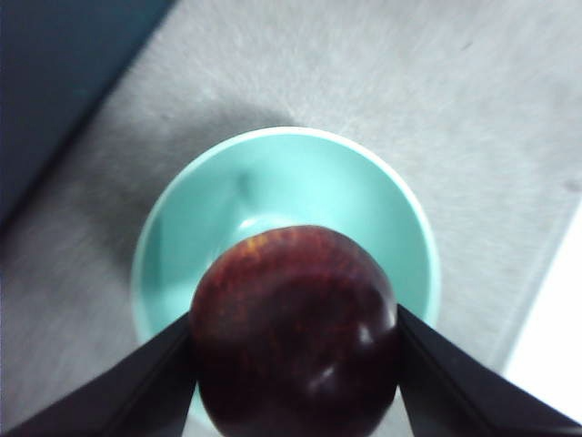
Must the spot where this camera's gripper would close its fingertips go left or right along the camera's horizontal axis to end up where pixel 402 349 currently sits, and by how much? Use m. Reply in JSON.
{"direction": "right", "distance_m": 0.025}

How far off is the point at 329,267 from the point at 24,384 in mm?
179

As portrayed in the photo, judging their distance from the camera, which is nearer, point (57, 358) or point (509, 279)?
point (57, 358)

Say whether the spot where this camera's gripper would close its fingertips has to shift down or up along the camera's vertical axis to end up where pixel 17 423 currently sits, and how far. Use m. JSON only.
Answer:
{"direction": "down", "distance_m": 0.067}

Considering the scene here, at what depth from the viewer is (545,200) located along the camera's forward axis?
25.3 cm

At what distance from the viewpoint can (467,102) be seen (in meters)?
0.247

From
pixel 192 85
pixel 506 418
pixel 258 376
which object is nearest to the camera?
pixel 506 418

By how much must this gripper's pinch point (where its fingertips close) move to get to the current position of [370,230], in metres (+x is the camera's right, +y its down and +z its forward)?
(0.035, -0.024, 0.079)

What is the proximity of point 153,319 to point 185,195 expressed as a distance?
50 millimetres

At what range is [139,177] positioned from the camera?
210 millimetres

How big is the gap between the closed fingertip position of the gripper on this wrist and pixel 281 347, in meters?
0.030

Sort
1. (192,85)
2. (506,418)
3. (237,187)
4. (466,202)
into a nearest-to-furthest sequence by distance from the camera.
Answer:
(506,418) → (237,187) → (192,85) → (466,202)

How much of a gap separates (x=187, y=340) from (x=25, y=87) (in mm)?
169

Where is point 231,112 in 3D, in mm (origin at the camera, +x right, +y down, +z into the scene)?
(-35, -57, 220)

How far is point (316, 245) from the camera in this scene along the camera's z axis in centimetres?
10.3

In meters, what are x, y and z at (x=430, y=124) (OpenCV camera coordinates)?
(0.077, -0.055, 0.241)

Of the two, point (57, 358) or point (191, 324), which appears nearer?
point (191, 324)

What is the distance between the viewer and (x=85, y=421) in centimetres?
7.0

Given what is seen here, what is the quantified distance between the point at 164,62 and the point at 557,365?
0.927ft

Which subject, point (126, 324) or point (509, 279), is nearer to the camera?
point (126, 324)

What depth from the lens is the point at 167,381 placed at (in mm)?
92

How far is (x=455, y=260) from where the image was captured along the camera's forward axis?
0.785 ft

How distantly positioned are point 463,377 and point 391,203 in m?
0.110

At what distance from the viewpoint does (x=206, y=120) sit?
0.218 m

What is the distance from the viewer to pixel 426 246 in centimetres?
17.7

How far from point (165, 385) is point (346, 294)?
1.78 inches

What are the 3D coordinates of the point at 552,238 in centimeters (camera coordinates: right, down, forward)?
(15.5, 1.2, 25.3)
